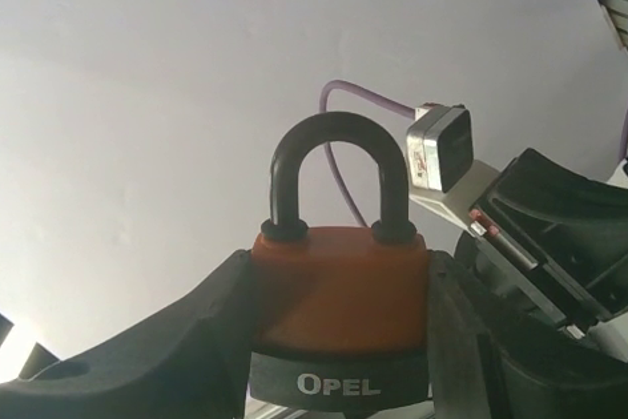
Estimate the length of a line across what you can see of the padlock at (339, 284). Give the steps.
Actual span ≈ 7.2 cm
Edges: (339, 113), (339, 411)
Span in the image = 411 − 113 = 298 px
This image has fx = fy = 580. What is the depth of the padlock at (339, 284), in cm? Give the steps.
Distance from the camera = focal length × actual span / span in the image = 580 × 7.2 / 298 = 14.0 cm
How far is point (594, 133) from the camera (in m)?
0.82
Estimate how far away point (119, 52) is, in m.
0.69
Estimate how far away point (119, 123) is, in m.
0.73
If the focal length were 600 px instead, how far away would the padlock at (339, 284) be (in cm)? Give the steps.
Distance from the camera = focal length × actual span / span in the image = 600 × 7.2 / 298 = 14.5 cm
